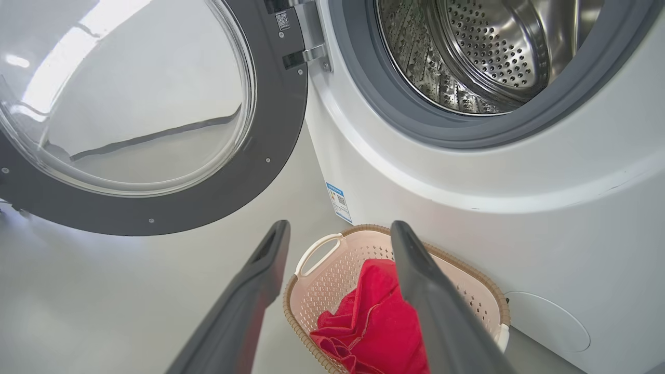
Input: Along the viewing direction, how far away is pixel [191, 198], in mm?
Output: ~424 mm
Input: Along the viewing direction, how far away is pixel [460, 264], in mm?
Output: ~358 mm
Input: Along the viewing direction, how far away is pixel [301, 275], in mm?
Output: ~408 mm
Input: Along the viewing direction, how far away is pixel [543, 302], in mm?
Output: ~300 mm
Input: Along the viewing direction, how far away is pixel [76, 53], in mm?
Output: ~277 mm
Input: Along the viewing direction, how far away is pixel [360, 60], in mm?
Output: ~360 mm
